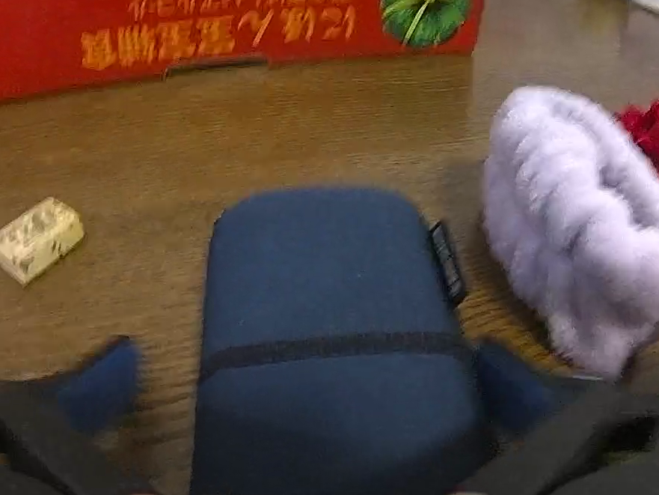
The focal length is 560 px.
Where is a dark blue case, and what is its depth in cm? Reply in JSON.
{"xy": [331, 332], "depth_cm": 13.3}
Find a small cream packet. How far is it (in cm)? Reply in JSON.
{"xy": [37, 239], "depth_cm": 18.3}
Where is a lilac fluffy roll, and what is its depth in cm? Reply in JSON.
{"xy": [587, 225], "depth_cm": 13.5}
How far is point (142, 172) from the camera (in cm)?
23.5
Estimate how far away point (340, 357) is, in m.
0.13
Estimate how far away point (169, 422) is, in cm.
14.3
